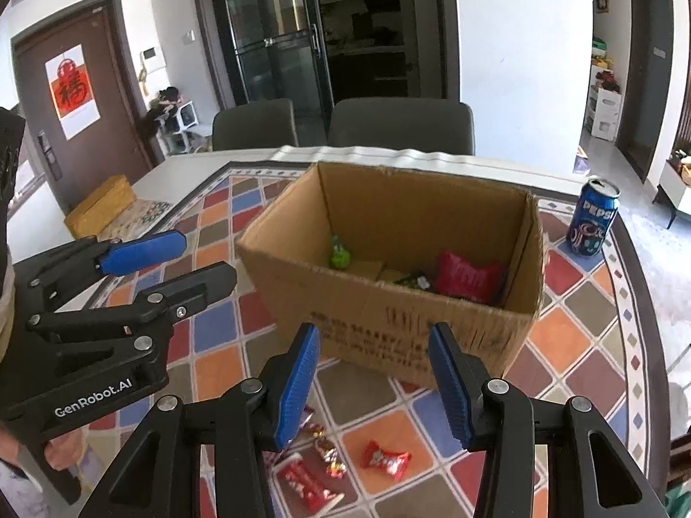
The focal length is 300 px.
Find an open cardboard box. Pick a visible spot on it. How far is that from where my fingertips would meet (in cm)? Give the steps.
Where the fingertips would meet: at (376, 332), depth ≈ 12.9 cm
Open cardboard box: at (394, 323), depth ≈ 19.6 cm
Ahead = object depth - fingertip depth = 19.6 - 12.9 = 6.7 cm
Right of the fingertips ≈ 1.3 cm
Down from the fingertips ≈ 1.2 cm
Total distance = √(ahead² + right² + down²) = √(6.7² + 1.3² + 1.2²) = 6.9 cm
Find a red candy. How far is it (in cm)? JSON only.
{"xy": [386, 459], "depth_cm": 20.7}
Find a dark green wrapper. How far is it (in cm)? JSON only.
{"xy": [414, 280], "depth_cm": 34.7}
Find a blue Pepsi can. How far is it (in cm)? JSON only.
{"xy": [592, 221], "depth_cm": 32.2}
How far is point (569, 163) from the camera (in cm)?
117.6
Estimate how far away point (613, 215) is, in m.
0.304
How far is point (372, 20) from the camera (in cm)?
269.6
